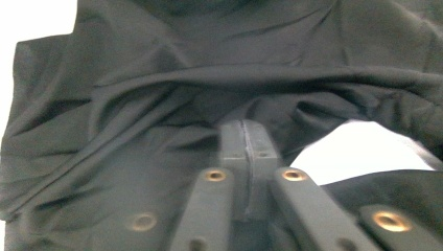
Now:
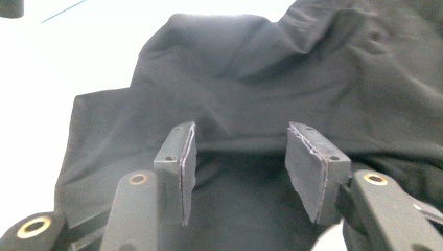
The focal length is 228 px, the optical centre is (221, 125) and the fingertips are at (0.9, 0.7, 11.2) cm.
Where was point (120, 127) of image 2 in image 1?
[67, 71]
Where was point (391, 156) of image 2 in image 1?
[364, 82]
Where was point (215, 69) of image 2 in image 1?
[175, 4]
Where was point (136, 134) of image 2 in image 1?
[86, 77]
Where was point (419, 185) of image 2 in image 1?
[393, 112]
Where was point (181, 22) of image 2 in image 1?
out of view
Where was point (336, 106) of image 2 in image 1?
[312, 37]
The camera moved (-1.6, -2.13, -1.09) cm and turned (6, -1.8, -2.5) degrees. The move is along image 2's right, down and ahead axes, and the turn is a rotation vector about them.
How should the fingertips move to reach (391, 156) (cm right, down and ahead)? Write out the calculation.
Match in image 1: (364, 82)
Lens distortion: small
Without the rotation = (364, 82) rotated by (-6, 1.8, 2.5) degrees = (374, 112)
Parallax in y = 112 − 156 = -44 px
Pixels from centre = 112 − 125 = -13 px
Depth = (focal length × move down − pixels from centre × move ahead) / parallax = (228 × (-2.13) − (-13) × (-1.09)) / (-44) = (-485.64 − 14.17) / (-44) = -499.81 / (-44) = 11.4 cm
Right of the camera = (x − centre x) × depth / focal length = (391 − 221) × 11.4 / 228 = 8.5 cm
Down from the camera = (y − centre y) × depth / focal length = (156 − 125) × 11.4 / 228 = 1.6 cm
Offset = (right, down, depth) − fingertips = (8.5, 1.6, 11.4) − (0.9, 0.7, 11.2) = (7.6, 0.9, 0.2) cm
Would closing now pinch that exact spot? no
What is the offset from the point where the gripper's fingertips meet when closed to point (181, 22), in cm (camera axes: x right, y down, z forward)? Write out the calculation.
Match in image 1: out of view, so can't triangulate
Depth by eye ≈ 20.0 cm
Right of the camera = (x − centre x) × depth / focal length = (181 − 221) × 20.0 / 228 = -3.5 cm
Down from the camera = (y − centre y) × depth / focal length = (22 − 125) × 20.0 / 228 = -9.0 cm
Offset = (right, down, depth) − fingertips = (-3.5, -9.0, 20.0) − (0.9, 0.7, 11.2) = (-4.4, -9.7, 8.8) cm
Would closing now pinch that exact spot? no
